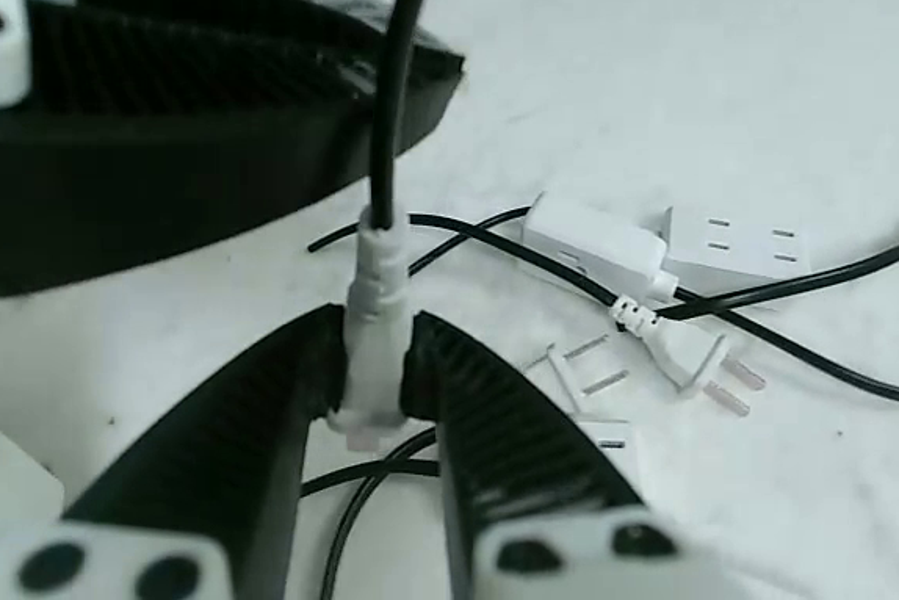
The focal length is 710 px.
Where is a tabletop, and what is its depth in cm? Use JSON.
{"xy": [680, 36], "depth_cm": 37.4}
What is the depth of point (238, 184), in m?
0.086
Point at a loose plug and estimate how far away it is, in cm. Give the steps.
Pixel: (680, 353)
Endpoints: (673, 382), (695, 326)
Size in pixels = √((695 - 673)² + (382 - 326)²) = 60 px
Real size ≈ 2.2 cm
Depth = focal length · real size / size in pixels = 710 · 2.2 / 60 = 26.0 cm
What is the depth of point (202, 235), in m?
0.087
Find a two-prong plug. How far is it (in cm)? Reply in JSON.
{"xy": [370, 262], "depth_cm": 11.2}
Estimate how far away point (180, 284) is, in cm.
29.9
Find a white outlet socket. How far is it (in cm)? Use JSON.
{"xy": [735, 248], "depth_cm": 25.7}
